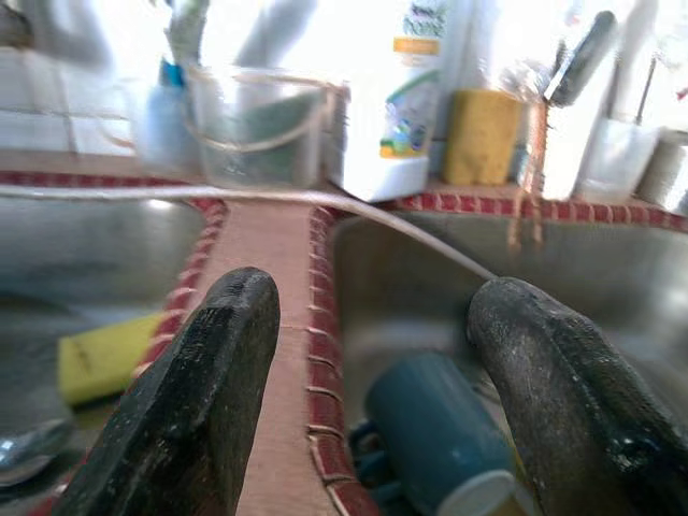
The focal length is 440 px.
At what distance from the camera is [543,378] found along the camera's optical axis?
7.3cm

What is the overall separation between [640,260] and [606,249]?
39 millimetres

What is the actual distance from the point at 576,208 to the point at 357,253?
23.3 cm

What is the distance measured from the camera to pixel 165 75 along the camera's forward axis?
35.1cm

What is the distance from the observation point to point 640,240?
17.15 inches

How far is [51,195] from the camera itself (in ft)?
1.200

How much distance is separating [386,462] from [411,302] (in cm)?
17.0

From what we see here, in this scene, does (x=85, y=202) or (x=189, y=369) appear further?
(x=85, y=202)

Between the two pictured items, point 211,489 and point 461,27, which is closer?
point 211,489

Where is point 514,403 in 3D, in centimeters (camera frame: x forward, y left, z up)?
(8.4, -3.3, -2.9)

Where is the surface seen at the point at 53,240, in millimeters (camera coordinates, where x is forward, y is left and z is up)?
(392, 266, 14)

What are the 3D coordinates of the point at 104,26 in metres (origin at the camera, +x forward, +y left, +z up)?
(0.394, 0.220, 0.210)

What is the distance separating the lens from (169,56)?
13.50 inches

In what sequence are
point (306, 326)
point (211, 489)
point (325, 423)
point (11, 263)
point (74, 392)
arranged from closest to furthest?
point (211, 489) < point (325, 423) < point (306, 326) < point (74, 392) < point (11, 263)

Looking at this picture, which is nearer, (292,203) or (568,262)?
(292,203)

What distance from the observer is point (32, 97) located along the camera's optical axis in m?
0.418

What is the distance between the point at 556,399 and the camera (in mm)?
69

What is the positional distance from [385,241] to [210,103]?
185 millimetres

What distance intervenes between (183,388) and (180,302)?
185 mm

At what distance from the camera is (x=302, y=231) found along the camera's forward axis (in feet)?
1.058

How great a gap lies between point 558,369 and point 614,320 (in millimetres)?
487

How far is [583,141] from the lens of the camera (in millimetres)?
401

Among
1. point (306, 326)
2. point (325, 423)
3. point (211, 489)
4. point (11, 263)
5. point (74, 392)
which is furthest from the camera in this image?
point (11, 263)
